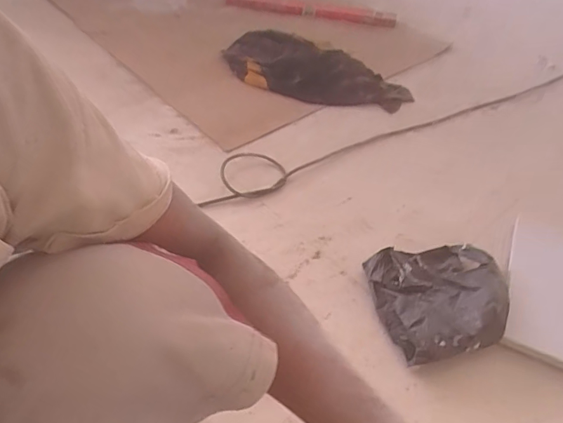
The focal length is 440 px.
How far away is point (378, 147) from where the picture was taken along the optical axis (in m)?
1.03

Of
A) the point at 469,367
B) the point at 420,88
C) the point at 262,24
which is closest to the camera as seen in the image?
the point at 469,367

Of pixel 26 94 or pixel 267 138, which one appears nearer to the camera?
pixel 26 94

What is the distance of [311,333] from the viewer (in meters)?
0.34

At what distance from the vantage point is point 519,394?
66.6cm

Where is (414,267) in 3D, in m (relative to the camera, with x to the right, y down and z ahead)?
(0.231, 0.096, 0.767)

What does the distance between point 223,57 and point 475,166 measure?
2.566 feet

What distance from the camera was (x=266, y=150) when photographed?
1.00m

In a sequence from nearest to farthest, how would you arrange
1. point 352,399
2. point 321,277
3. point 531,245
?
point 352,399
point 321,277
point 531,245

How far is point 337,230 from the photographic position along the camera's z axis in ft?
2.82

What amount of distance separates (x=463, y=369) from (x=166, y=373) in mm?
580

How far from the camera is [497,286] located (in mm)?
706

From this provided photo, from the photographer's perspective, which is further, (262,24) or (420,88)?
(262,24)

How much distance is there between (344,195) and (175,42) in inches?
37.70

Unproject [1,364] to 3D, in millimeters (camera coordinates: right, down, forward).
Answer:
(-146, 80, 230)

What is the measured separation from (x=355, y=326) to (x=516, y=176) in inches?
22.98

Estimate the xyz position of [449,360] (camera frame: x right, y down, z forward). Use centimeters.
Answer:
(25.8, 22.9, 67.9)

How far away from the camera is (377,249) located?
0.79 metres

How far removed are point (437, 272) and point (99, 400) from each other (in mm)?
670

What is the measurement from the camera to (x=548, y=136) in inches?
43.32

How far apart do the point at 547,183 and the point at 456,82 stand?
0.35 metres

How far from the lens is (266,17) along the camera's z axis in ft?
4.71

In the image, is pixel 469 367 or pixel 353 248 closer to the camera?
pixel 469 367
